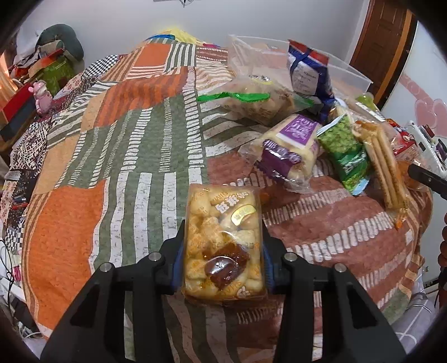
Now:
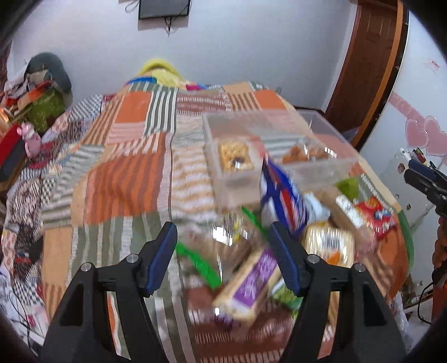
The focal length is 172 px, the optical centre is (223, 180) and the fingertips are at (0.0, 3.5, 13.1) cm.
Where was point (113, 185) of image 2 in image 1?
[134, 87]
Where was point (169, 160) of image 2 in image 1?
[193, 75]
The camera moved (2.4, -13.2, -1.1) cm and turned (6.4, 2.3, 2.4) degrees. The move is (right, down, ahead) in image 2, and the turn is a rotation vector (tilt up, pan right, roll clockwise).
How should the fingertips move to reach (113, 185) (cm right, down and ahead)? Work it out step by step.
In image 1: (134, 87)
Lens distortion: too large to triangulate
Depth by eye ≈ 25.3 cm
Right of the camera ≈ -19.1 cm
Down from the camera ≈ 0.9 cm
From the fingertips = (right, down, depth) - fingertips = (-19.1, 0.9, 25.3) - (0.0, 3.5, 13.1) = (-19.1, -2.6, 12.2) cm
Between the fingers? no
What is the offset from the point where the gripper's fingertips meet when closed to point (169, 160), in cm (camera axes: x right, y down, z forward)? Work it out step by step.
In image 1: (193, 75)
Lens distortion: too large to triangulate
Depth by eye ≈ 31.6 cm
Right of the camera ≈ -10.2 cm
Down from the camera ≈ -3.7 cm
From the fingertips = (right, down, depth) - fingertips = (-10.2, -3.7, 31.6) - (0.0, 3.5, 13.1) = (-10.2, -7.2, 18.5) cm
Between the fingers? no
